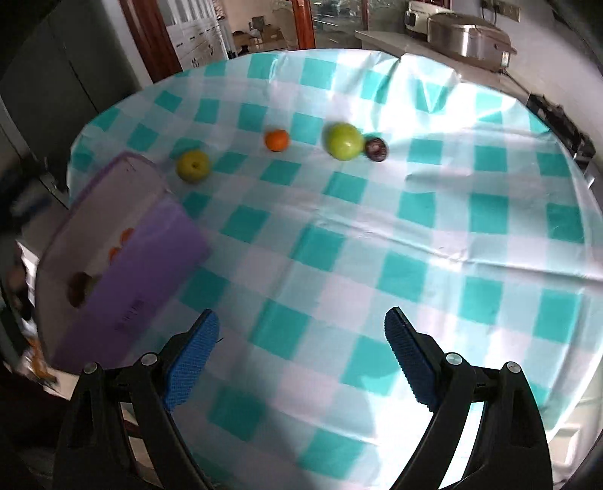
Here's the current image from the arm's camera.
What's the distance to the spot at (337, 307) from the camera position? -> 10.1 inches
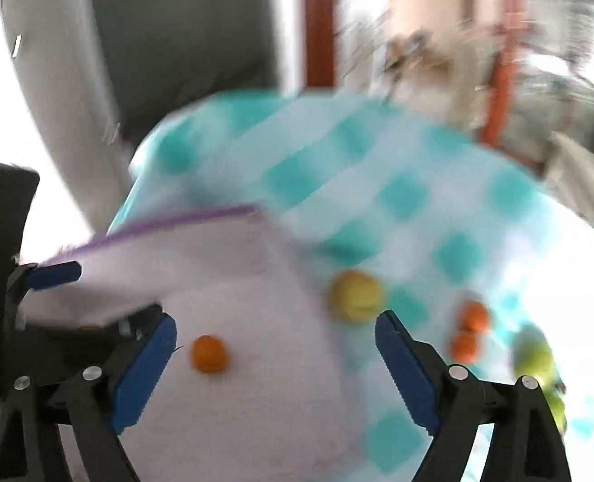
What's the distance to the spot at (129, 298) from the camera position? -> 12.5 inches
